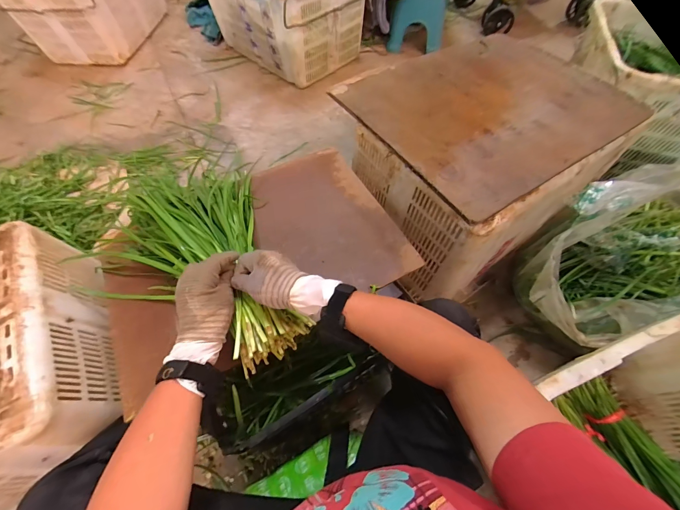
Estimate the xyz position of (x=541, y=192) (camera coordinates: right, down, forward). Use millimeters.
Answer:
(390, -120, 573)

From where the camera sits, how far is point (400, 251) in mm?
574

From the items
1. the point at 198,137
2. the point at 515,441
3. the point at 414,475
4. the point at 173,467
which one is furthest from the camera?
the point at 198,137

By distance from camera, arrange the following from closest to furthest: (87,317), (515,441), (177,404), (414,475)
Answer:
1. (515,441)
2. (414,475)
3. (177,404)
4. (87,317)

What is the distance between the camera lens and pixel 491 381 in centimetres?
27.5

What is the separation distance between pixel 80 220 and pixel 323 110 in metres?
0.962

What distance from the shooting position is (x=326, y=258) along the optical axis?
56.6 centimetres

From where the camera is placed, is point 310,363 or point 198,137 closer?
point 310,363

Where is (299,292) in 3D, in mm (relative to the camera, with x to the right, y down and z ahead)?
(-51, 48, 375)

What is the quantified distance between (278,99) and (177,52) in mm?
721

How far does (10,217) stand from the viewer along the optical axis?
878 millimetres

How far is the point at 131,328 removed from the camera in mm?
506

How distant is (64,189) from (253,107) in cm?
75.3

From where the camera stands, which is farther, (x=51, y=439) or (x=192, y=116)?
(x=192, y=116)

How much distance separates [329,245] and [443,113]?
0.362 m

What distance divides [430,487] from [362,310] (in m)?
0.173

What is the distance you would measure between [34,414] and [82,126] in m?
1.341

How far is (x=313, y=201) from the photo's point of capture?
0.645 m

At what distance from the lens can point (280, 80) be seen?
139.1 centimetres

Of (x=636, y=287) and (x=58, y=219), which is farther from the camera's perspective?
(x=58, y=219)

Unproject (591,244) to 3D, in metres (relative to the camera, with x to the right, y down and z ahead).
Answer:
(0.582, -0.024, 0.687)

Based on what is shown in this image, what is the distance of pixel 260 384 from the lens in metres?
0.590

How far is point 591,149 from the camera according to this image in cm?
57.9
